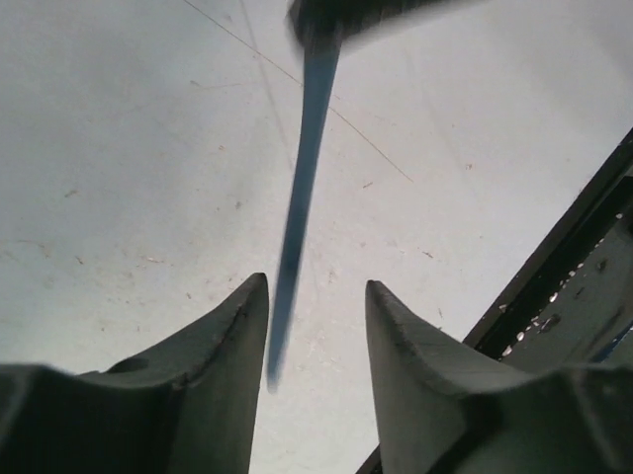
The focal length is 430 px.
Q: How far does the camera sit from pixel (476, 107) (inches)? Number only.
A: 9.9
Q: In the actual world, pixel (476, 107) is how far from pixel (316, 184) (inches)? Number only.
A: 4.2
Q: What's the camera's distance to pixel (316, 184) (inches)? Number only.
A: 9.7
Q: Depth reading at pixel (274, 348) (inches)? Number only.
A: 10.3
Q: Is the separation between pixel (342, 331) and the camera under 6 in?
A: No.
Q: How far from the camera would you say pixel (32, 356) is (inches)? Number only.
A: 9.6
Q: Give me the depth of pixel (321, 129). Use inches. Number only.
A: 9.5
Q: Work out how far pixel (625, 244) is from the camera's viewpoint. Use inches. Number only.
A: 10.8
